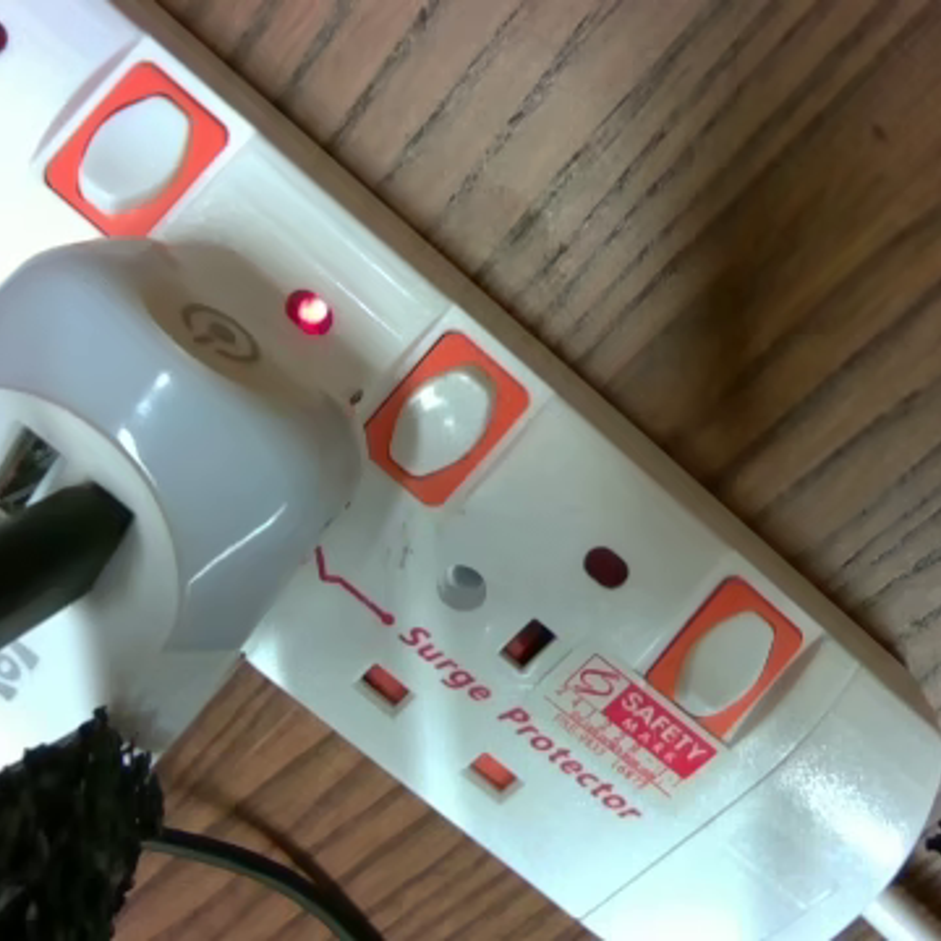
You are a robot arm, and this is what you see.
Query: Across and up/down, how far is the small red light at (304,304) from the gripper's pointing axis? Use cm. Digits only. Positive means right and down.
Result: -3.5, -4.4
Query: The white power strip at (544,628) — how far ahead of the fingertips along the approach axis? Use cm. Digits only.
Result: 3.1
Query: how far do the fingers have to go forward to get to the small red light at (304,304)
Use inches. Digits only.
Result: 1.6
